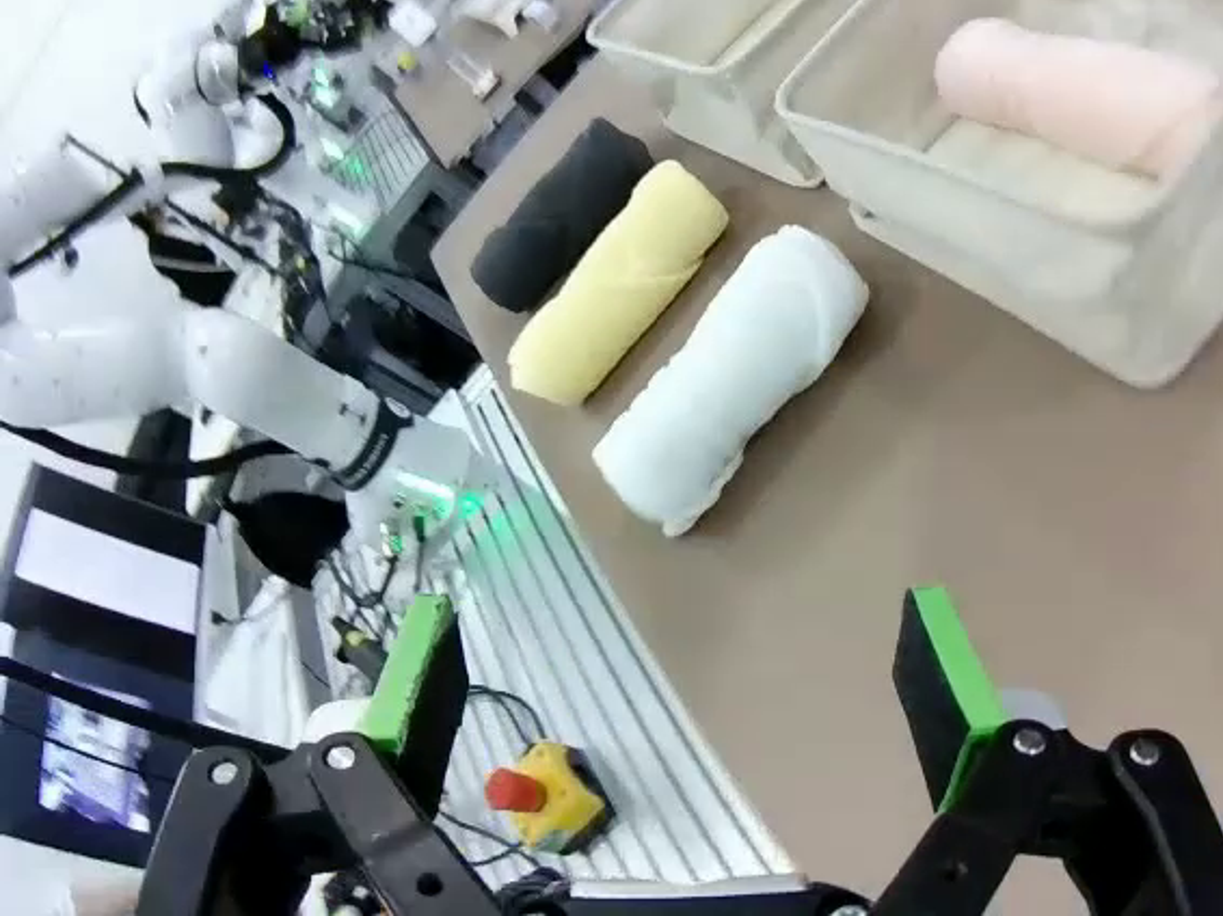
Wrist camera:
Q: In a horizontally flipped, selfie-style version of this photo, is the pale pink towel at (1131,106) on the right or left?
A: left
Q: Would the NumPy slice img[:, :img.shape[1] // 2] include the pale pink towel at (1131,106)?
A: no
